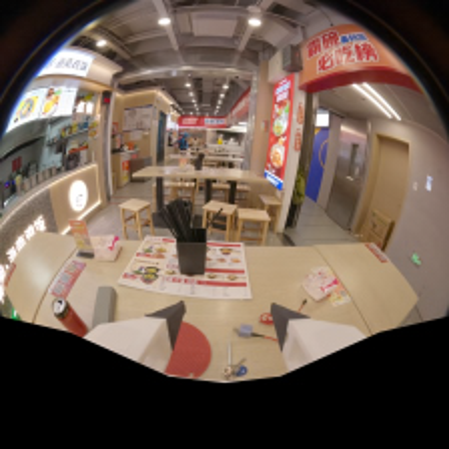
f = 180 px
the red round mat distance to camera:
296mm
